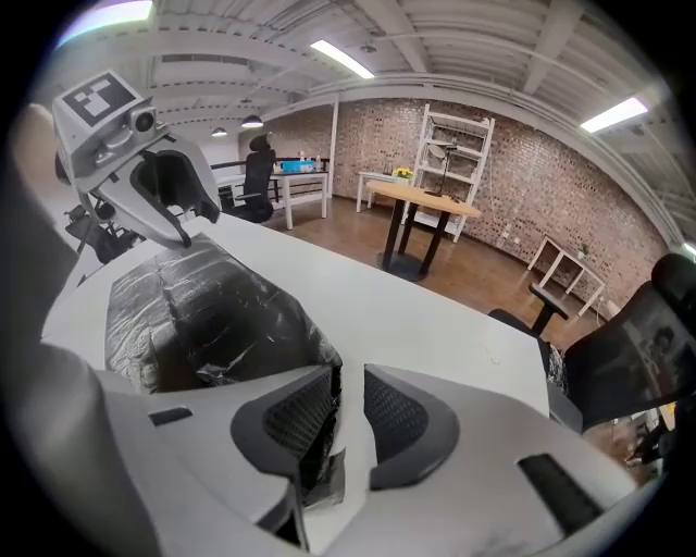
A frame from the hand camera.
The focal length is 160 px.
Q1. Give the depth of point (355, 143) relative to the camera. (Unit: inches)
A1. Maybe 116.7 inches.

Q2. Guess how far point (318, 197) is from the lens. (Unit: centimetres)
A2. 375.7 centimetres, roughly.

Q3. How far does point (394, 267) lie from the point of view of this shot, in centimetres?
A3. Estimated at 162.6 centimetres.

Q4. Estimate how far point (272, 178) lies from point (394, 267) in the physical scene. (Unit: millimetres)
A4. I get 1836 millimetres.

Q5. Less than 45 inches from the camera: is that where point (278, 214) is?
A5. No

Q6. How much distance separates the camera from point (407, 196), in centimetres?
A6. Close to 99.6 centimetres.

